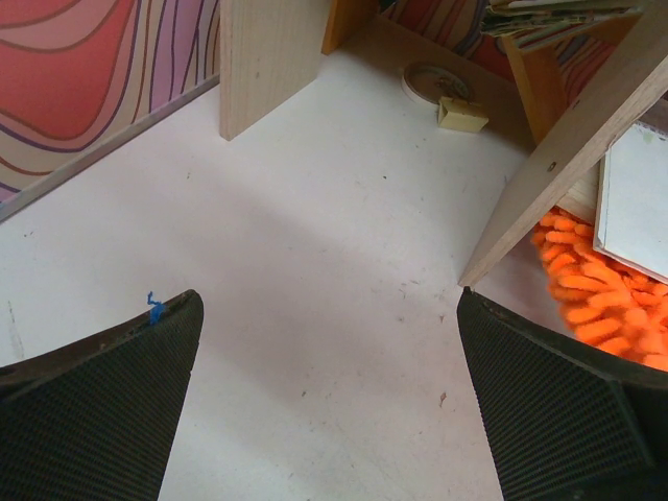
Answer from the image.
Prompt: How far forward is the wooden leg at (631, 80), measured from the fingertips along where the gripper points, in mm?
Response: 119 mm

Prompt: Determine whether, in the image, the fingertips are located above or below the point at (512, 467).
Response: Above

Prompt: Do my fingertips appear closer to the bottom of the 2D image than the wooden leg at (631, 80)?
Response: Yes

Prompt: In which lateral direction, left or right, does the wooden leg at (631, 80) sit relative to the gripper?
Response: Right

